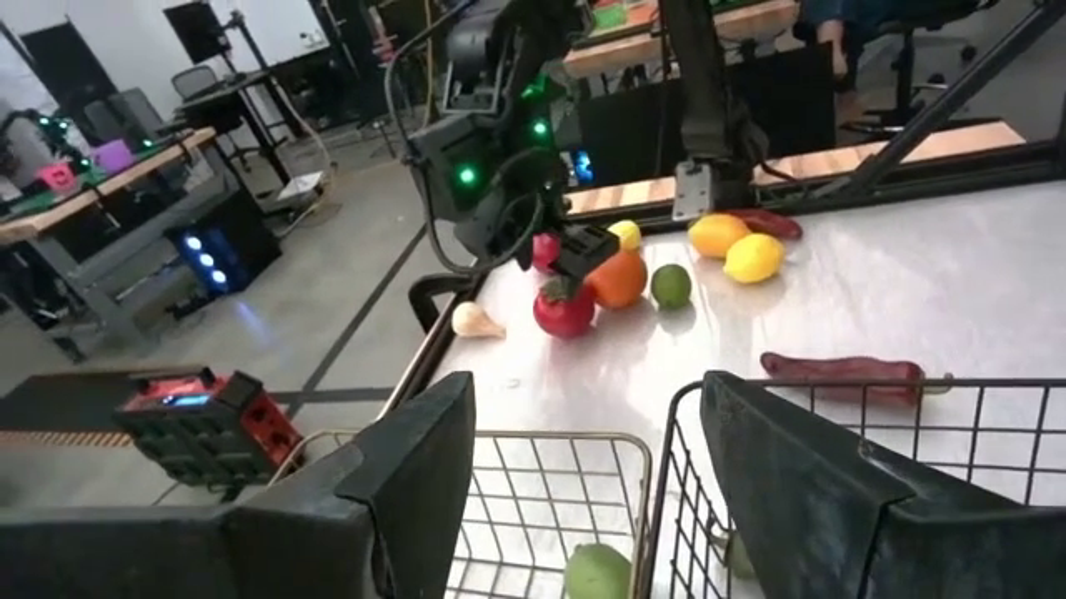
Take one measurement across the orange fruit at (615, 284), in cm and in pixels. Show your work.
Actual size ~ 6.9 cm
Edges: (597, 299), (643, 264)
Size in the image = sqrt((643 - 597)**2 + (299 - 264)**2) = 58 px
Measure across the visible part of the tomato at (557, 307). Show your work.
Actual size ~ 6.7 cm
Edges: (536, 303), (594, 316)
Size in the image = sqrt((594 - 536)**2 + (316 - 303)**2) = 59 px
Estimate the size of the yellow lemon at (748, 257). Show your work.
Actual size ~ 6.1 cm
Edges: (727, 257), (783, 257)
Size in the image = 783 - 727 = 56 px
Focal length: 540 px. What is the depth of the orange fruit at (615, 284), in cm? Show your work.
Depth = focal length * actual size / size in the image = 540 * 6.9 / 58 = 64.2 cm
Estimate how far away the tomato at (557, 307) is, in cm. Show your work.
Depth = focal length * actual size / size in the image = 540 * 6.7 / 59 = 61.3 cm
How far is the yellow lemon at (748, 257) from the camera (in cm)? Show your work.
Depth = focal length * actual size / size in the image = 540 * 6.1 / 56 = 58.8 cm
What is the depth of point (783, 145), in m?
1.815
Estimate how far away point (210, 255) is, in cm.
328.7
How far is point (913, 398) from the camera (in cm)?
42.5
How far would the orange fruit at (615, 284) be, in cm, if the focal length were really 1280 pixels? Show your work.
Depth = focal length * actual size / size in the image = 1280 * 6.9 / 58 = 152.3 cm
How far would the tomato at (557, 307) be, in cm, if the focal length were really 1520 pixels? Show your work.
Depth = focal length * actual size / size in the image = 1520 * 6.7 / 59 = 172.6 cm
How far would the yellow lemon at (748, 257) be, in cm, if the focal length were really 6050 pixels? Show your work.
Depth = focal length * actual size / size in the image = 6050 * 6.1 / 56 = 659.0 cm
